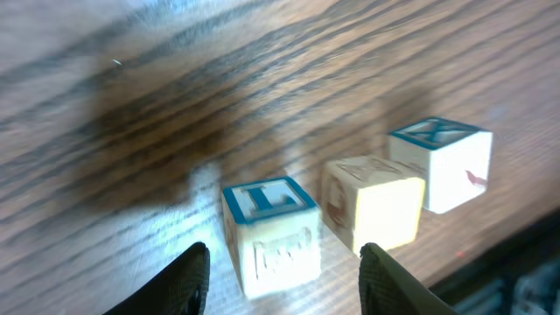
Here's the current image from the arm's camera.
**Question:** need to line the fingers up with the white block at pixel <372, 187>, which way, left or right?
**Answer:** Right, no doubt.

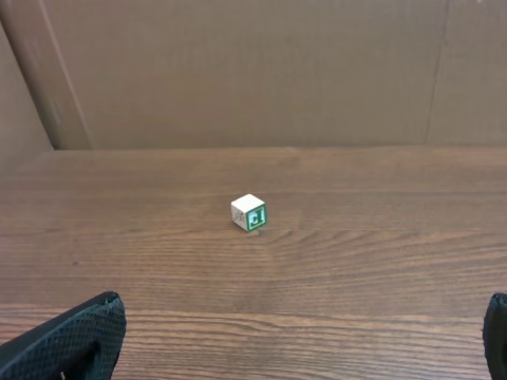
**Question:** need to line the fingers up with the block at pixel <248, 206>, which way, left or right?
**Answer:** Left, no doubt.

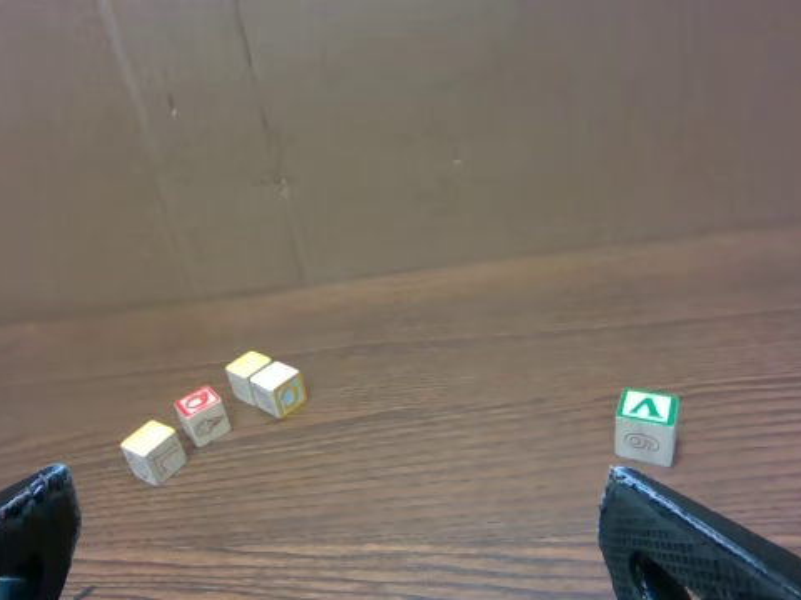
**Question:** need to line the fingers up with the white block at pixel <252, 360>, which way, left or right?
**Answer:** Left, no doubt.

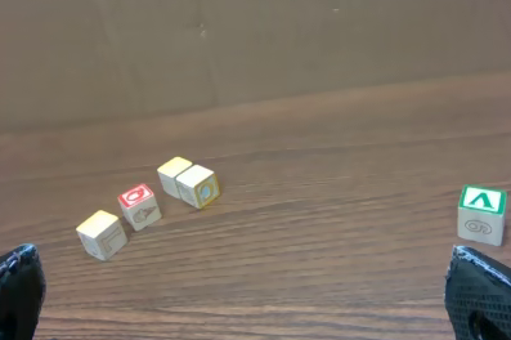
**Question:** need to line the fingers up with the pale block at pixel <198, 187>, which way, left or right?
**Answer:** Left, no doubt.

